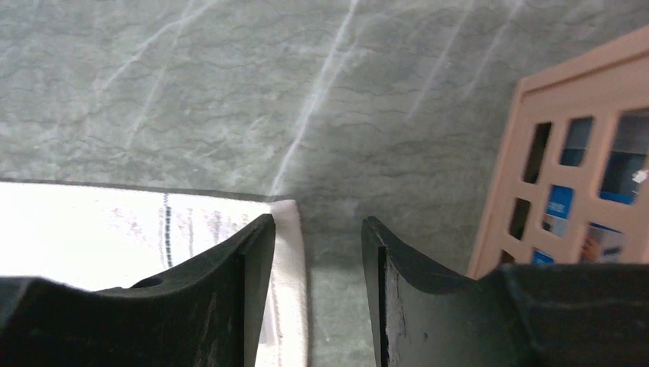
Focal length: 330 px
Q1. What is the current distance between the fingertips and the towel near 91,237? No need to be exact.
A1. 0.12m.

